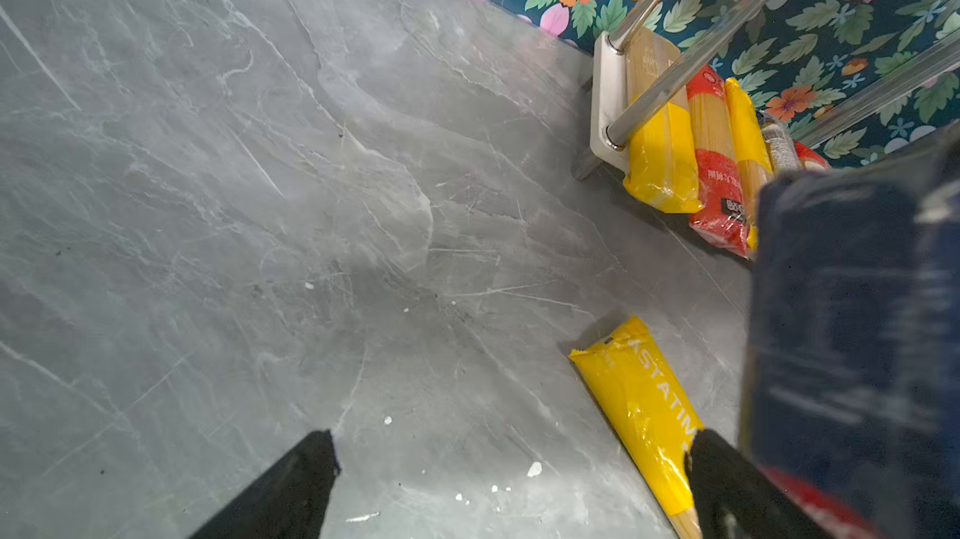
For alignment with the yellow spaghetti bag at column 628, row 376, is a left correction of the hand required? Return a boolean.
False
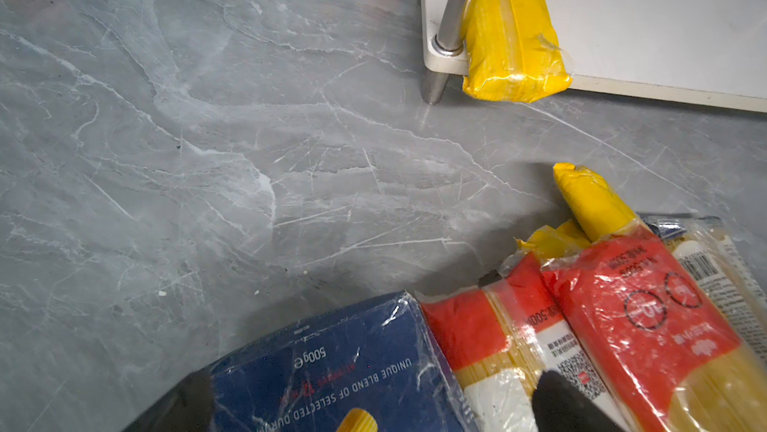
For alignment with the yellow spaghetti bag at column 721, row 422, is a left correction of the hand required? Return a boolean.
False
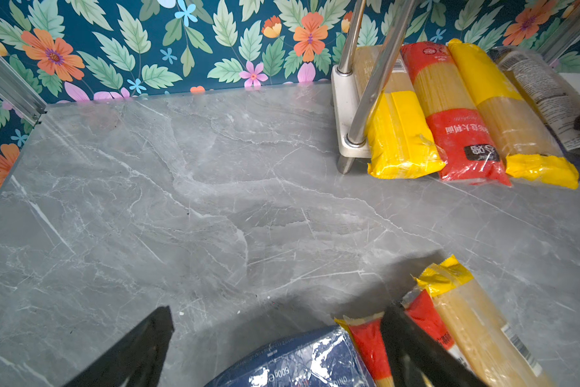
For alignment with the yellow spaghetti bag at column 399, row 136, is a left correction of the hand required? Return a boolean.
False
